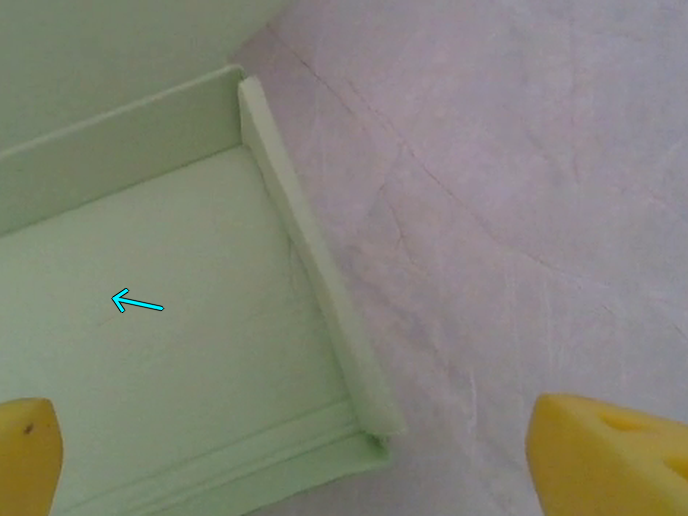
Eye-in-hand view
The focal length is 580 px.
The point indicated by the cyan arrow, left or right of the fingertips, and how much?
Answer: 5.6 cm to the left or so.
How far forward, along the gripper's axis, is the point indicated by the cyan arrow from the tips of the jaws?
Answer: 8.5 cm or so.
